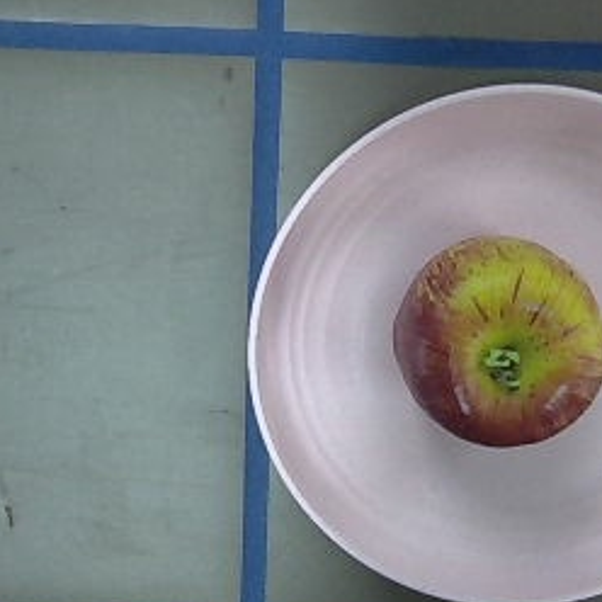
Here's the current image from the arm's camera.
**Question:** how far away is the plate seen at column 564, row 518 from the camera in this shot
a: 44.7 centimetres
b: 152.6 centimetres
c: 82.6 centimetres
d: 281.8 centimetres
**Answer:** a: 44.7 centimetres

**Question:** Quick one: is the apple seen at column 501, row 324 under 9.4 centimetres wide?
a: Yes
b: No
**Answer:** a: Yes

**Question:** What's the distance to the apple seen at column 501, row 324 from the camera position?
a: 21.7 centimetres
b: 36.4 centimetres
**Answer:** b: 36.4 centimetres

